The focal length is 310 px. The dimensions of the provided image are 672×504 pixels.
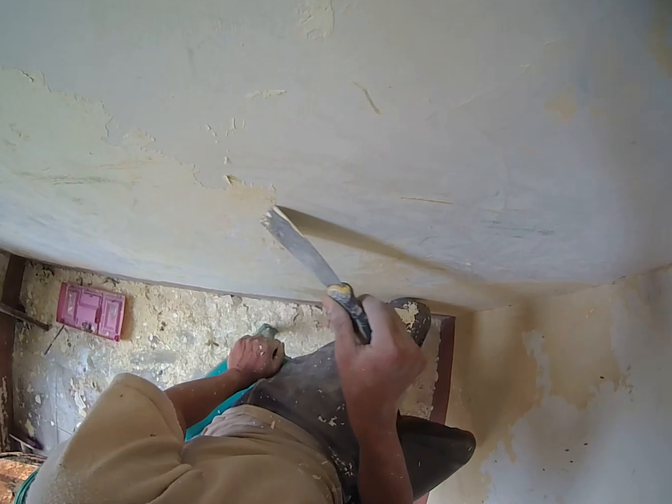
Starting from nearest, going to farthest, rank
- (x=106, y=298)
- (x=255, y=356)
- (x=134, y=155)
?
(x=134, y=155), (x=255, y=356), (x=106, y=298)

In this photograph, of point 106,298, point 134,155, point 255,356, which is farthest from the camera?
point 106,298

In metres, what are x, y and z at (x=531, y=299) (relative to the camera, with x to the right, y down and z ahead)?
(0.430, 0.098, 0.570)

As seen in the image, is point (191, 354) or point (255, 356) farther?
point (191, 354)

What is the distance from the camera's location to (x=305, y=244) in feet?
0.859

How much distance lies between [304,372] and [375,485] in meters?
0.247

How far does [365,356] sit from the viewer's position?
256 millimetres

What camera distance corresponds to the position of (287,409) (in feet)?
1.438

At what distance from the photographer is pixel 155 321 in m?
0.908

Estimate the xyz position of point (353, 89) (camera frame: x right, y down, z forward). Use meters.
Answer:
(0.009, -0.070, 0.120)

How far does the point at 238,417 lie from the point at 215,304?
1.954 ft

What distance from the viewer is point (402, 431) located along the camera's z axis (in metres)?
0.544

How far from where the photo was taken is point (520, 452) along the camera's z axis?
0.466 metres

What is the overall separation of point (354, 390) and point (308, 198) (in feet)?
0.568

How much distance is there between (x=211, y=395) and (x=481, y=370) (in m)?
0.676

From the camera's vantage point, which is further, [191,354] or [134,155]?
[191,354]

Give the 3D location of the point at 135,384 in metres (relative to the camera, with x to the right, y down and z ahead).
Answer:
(-0.144, 0.097, 0.175)

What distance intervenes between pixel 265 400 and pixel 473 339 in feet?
2.043

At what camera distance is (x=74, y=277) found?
88.3cm

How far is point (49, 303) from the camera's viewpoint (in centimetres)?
84.0

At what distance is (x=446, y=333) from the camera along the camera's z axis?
0.976 m

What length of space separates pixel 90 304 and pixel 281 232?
104.9 cm
